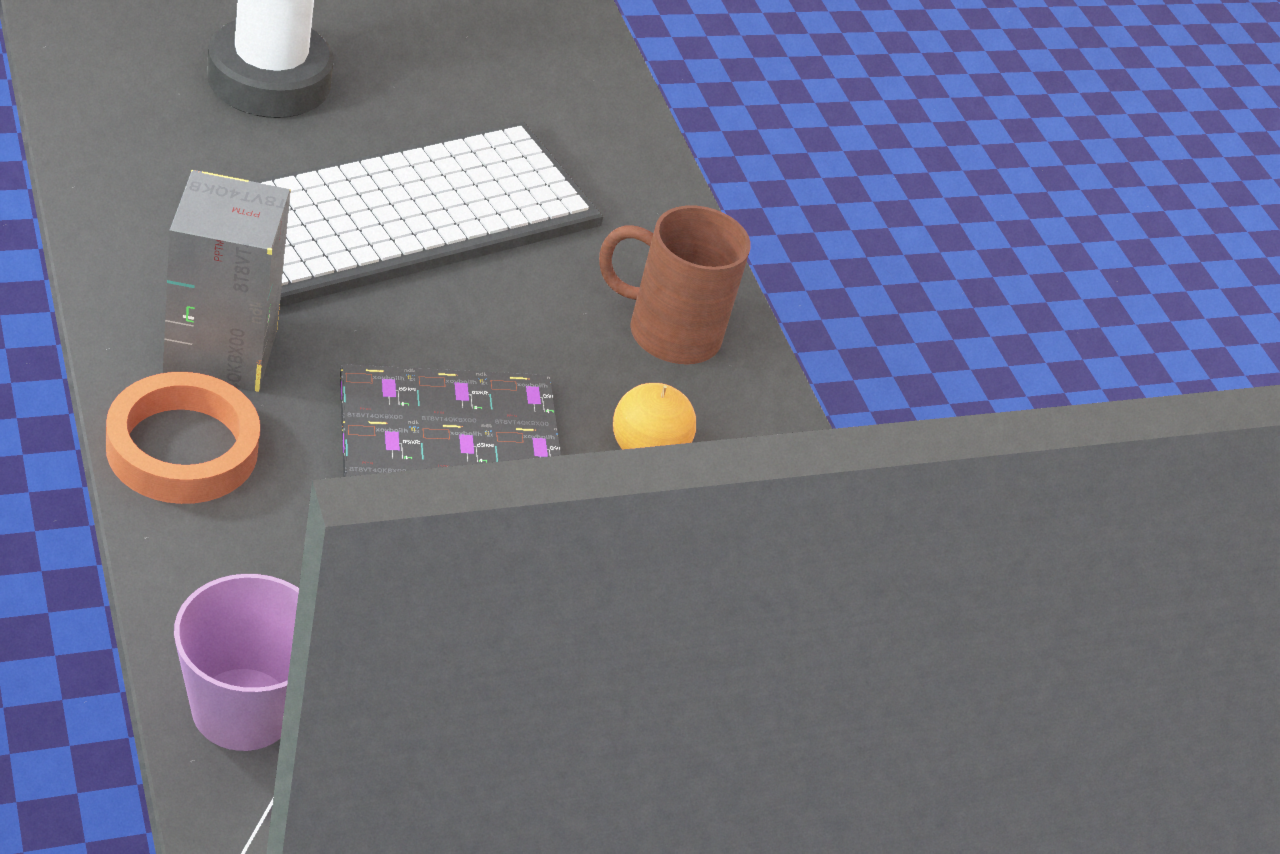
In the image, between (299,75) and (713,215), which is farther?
(299,75)

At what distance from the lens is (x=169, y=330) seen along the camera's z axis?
4.767 feet

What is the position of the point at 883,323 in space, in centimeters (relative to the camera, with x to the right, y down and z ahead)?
(33.1, -14.1, 282.6)

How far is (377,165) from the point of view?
1.67m

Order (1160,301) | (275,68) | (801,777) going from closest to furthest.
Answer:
(801,777) < (275,68) < (1160,301)

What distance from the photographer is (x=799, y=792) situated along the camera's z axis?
33.73 inches

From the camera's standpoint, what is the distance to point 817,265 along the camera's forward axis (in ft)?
9.47

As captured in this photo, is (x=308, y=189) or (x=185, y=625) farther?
(x=308, y=189)

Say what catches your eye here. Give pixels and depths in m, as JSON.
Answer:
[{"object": "cup", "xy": [237, 652], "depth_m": 1.302}, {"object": "keyboard", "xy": [424, 209], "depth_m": 1.641}]

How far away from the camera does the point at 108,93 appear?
1694mm

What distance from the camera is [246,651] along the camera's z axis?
1.30 meters

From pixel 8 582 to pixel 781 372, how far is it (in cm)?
102.5

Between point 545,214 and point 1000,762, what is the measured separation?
0.87 metres

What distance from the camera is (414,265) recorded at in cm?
160.2

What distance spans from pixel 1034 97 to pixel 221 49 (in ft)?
6.13

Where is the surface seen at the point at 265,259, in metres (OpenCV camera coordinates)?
(-0.252, -0.113, 1.402)

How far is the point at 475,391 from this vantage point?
151.6 cm

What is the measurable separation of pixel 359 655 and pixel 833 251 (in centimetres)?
227.1
